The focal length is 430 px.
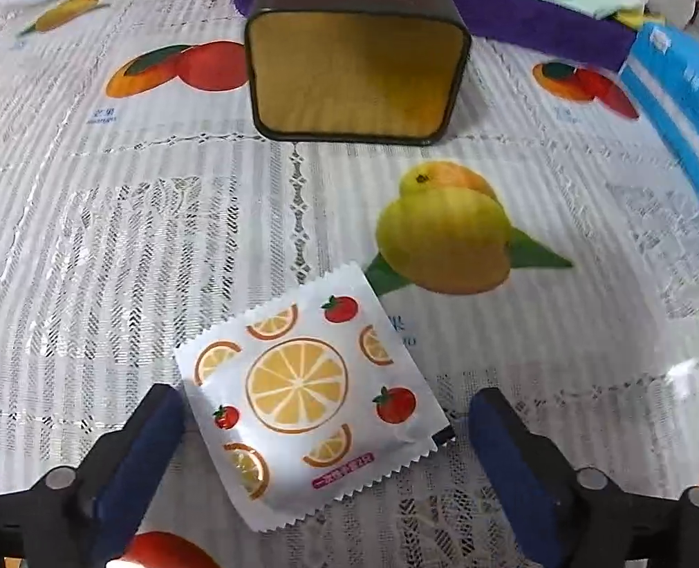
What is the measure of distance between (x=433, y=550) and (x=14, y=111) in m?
0.29

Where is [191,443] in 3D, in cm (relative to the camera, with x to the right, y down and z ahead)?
(-4.5, 4.6, 11.0)

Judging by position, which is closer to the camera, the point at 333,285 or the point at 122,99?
the point at 333,285

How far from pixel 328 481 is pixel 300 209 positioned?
0.09m

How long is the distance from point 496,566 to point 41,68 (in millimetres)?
348

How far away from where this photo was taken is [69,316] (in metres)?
0.12

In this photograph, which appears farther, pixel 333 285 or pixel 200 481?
pixel 333 285

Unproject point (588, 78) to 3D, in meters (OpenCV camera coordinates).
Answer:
(0.162, -0.137, 0.229)

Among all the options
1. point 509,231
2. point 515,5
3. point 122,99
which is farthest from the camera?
point 515,5

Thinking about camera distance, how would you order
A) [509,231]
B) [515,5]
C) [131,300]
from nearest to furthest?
[131,300] < [509,231] < [515,5]

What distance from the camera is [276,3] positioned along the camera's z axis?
121mm

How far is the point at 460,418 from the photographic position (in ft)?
0.39

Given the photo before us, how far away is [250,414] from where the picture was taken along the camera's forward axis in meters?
0.12

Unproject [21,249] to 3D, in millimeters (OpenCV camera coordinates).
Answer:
(-133, -14, 135)

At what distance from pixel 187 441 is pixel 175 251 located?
0.220 feet

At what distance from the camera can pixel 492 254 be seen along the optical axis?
0.15 meters

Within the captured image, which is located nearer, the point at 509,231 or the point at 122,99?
the point at 509,231

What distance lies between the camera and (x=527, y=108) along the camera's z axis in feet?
0.66

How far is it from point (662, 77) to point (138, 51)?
1.072 feet

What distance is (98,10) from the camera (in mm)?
235

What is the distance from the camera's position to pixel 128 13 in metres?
0.23

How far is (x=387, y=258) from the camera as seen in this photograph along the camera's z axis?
5.73 inches
